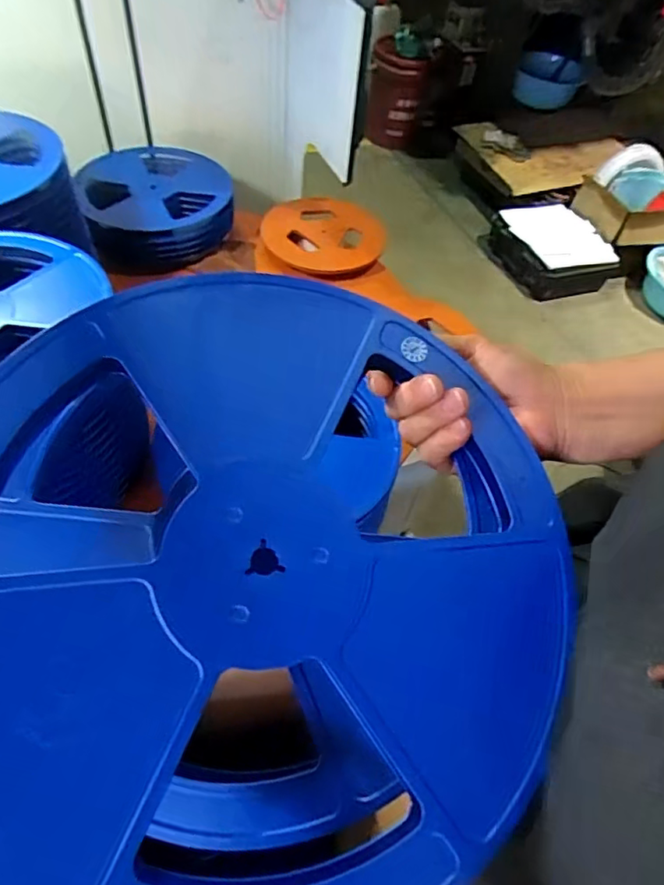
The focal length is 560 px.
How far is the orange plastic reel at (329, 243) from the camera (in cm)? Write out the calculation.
Endpoints: (260, 224), (384, 250)
Real span ≈ 28.3 cm
Apparent span = √((384 - 260)² + (250 - 224)²) = 127 px
Distance = focal length · real span / apparent span = 560 · 28.3 / 127 = 124.8 cm
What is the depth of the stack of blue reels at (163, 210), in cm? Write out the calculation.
Endpoints: (76, 200), (233, 200)
Real span ≈ 34.0 cm
Apparent span = 233 - 76 = 157 px
Distance = focal length · real span / apparent span = 560 · 34.0 / 157 = 121.3 cm
